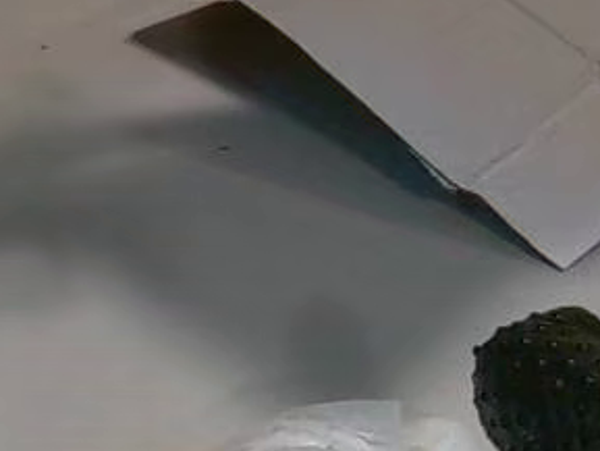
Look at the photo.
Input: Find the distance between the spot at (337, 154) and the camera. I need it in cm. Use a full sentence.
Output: The z-distance from the camera to the spot at (337, 154) is 23.0 centimetres.
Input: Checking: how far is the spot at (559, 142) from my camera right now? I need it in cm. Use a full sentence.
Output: In this image, the depth of the spot at (559, 142) is roughly 20.2 centimetres.
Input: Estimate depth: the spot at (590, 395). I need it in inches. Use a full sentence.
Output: From where the picture was taken, the spot at (590, 395) is about 3.3 inches away.
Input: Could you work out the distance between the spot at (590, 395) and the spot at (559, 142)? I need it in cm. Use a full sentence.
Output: A straight line from the spot at (590, 395) to the spot at (559, 142) would be 12.8 centimetres long.
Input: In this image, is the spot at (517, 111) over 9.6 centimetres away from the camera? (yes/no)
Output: Yes
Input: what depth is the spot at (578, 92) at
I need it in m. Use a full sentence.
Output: Measured from the camera, the spot at (578, 92) is 0.210 metres away.
